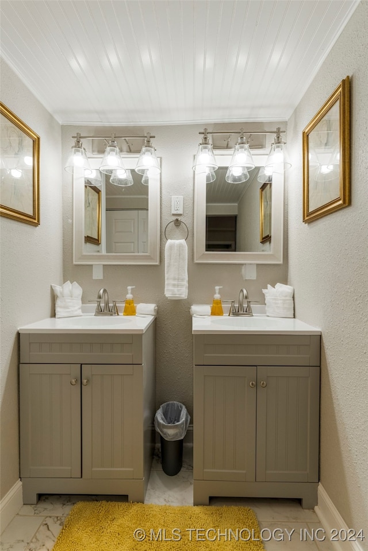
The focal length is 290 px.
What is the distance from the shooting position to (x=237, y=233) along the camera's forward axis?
186 centimetres

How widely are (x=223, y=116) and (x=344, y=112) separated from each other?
0.88 m

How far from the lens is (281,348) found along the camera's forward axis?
4.48 feet

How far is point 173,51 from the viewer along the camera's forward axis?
132cm

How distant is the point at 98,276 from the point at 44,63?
1.16m

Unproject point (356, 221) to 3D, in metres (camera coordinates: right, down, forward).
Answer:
(0.64, -0.20, 1.07)

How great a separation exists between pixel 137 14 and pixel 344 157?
3.25 ft

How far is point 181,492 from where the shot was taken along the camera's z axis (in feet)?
4.84

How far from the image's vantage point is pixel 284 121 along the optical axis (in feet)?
6.09

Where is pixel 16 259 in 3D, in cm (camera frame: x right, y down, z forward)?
(-83, -8, 142)

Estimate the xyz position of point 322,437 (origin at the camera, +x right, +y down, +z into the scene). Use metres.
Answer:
(0.64, 0.75, 1.32)

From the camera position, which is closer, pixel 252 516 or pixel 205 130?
pixel 252 516

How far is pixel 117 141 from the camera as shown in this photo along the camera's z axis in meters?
1.87

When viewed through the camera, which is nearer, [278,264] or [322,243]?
[322,243]

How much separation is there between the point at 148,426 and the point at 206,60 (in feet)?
6.07

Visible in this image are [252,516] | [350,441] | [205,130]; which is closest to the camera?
[350,441]

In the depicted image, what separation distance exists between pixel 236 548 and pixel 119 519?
516 mm

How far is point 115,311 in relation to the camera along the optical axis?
1.83 m

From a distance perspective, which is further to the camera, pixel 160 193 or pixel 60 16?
pixel 160 193

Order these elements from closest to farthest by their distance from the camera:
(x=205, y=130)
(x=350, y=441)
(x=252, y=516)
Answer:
1. (x=350, y=441)
2. (x=252, y=516)
3. (x=205, y=130)

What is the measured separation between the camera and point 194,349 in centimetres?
138

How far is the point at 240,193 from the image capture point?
1.86 m

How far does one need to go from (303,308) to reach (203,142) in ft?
3.66
